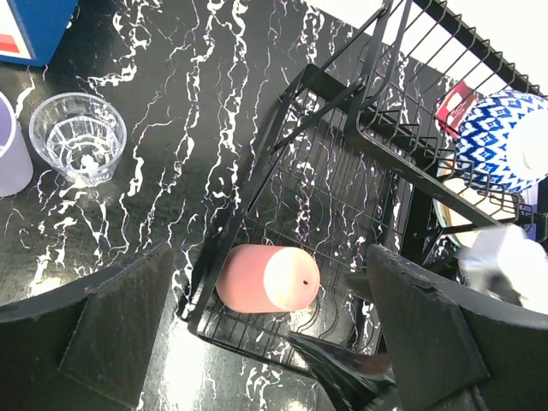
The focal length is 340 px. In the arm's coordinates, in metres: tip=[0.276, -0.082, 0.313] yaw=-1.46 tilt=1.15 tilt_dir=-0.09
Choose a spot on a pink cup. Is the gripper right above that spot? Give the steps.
Pink cup: at (263, 278)
Where the gripper would land: (173, 276)
Offset right in the image ≈ 0.061 m
Offset up in the image ≈ -0.006 m
Image right, in the arm's axes = (cos(yaw), sin(yaw)) = (cos(-1.46), sin(-1.46)) = (0.111, -0.994)
Image up, in the arm's axes = (-sin(yaw), cos(yaw)) = (0.994, 0.111)
Move = offset right × image right + offset up × image up = 0.061 × (0.111, -0.994) + (-0.006) × (0.994, 0.111) = (0.001, -0.061) m
Goal = tip + move = (0.276, -0.082) + (0.001, -0.061) = (0.277, -0.143) m
Length of the move = √(0.001² + (-0.061)²) = 0.061 m
Lined up (within 0.02 m)? 0.061 ≥ 0.02, so no
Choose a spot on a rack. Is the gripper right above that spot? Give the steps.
Rack: at (324, 183)
Where the gripper would land: (173, 276)
Offset right in the image ≈ 0.223 m
Offset up in the image ≈ 0.153 m
Image right, in the arm's axes = (cos(yaw), sin(yaw)) = (cos(-1.46), sin(-1.46)) = (0.111, -0.994)
Image up, in the arm's axes = (-sin(yaw), cos(yaw)) = (0.994, 0.111)
Move = offset right × image right + offset up × image up = 0.223 × (0.111, -0.994) + 0.153 × (0.994, 0.111) = (0.177, -0.205) m
Goal = tip + move = (0.276, -0.082) + (0.177, -0.205) = (0.453, -0.287) m
Length of the move = √(0.177² + (-0.205)²) = 0.271 m
Lined up (within 0.02 m)? 0.271 ≥ 0.02, so no
